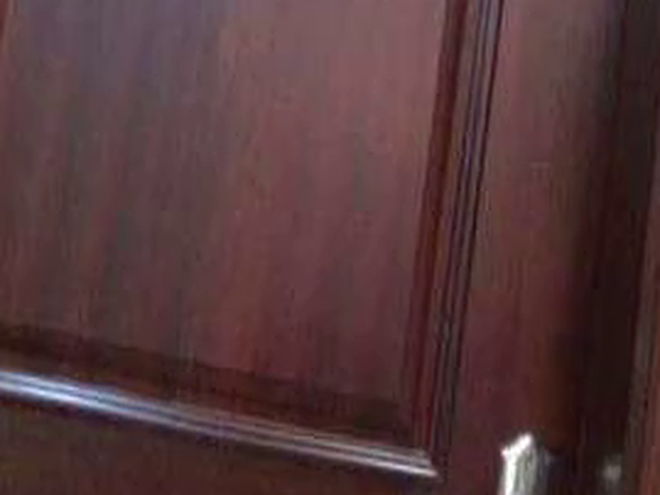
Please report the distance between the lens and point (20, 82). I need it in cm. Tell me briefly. Its depth is about 67.2 cm.
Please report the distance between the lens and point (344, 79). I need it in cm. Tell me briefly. Its depth is about 68.3 cm.
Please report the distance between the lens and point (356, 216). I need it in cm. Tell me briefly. Its depth is about 67.2 cm.
